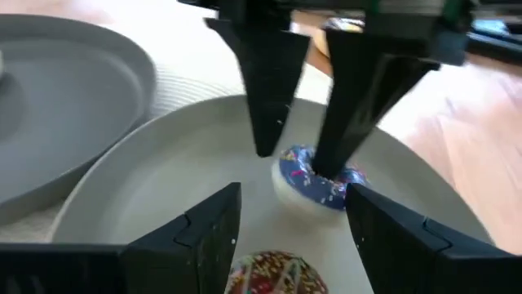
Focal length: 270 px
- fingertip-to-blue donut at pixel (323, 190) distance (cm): 1.7
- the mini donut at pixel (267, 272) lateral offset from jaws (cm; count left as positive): +0.9
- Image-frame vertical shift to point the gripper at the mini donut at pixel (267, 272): down
